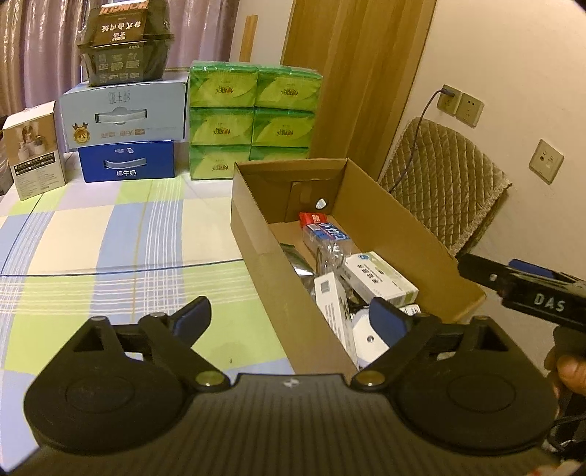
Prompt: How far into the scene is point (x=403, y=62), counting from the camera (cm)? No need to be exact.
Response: Around 74 centimeters.

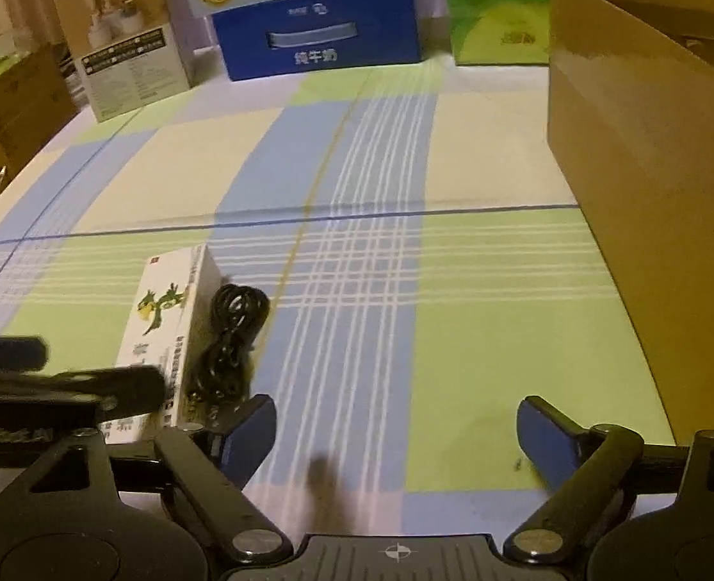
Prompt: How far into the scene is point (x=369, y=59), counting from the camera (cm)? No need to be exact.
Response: Around 47 centimeters.

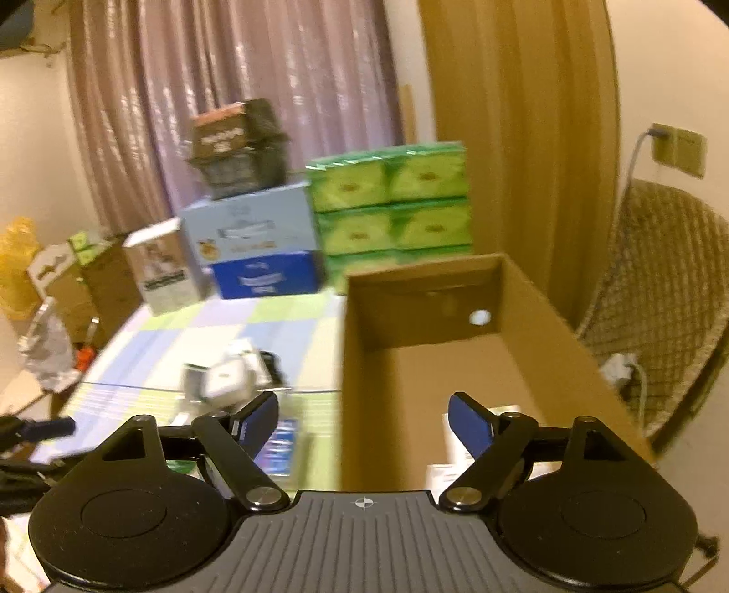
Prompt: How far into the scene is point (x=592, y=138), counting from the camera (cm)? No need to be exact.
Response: Around 62 centimeters.

